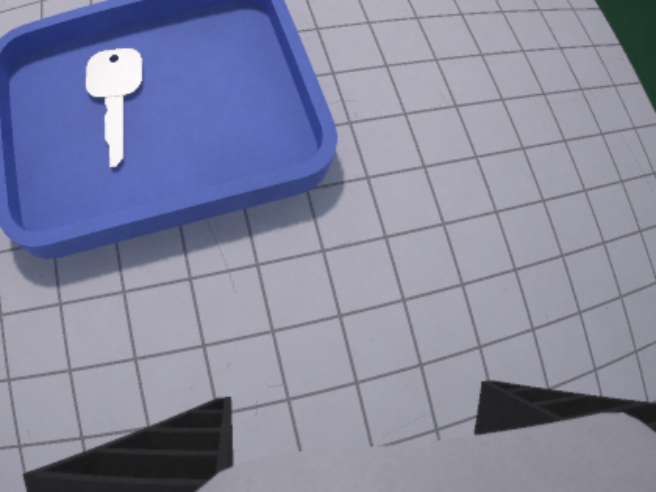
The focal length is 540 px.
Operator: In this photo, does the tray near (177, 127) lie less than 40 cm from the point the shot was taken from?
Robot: yep
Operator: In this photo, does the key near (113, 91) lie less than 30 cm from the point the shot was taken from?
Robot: yep
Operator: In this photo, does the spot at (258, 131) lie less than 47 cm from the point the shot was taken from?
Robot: yep
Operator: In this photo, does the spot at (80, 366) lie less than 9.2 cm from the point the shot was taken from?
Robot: nope
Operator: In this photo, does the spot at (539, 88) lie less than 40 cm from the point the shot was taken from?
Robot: yep
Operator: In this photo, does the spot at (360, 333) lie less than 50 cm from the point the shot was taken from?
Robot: yep
